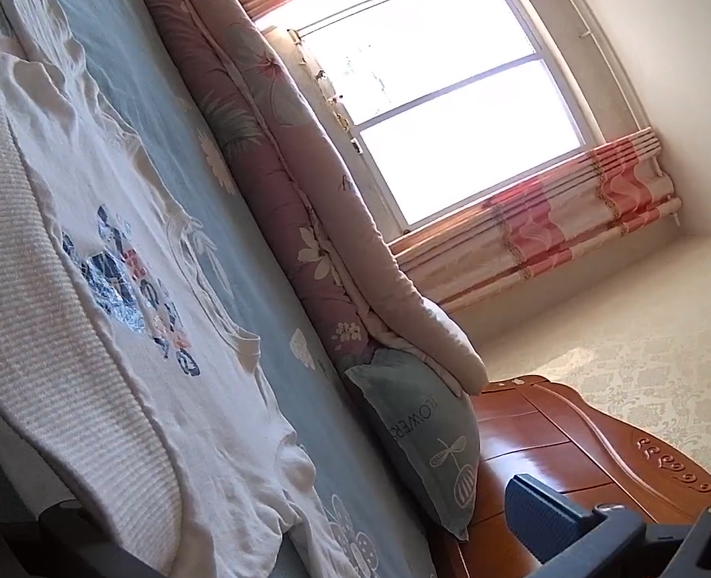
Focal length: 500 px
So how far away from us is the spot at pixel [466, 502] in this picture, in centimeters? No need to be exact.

100cm.

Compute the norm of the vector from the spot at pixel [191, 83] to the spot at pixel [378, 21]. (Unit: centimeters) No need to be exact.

210cm.

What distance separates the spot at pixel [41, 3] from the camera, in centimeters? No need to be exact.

39cm.

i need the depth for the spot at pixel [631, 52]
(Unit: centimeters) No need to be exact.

241cm.

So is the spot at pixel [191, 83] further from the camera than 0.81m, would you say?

Yes.

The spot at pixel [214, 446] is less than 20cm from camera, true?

No.

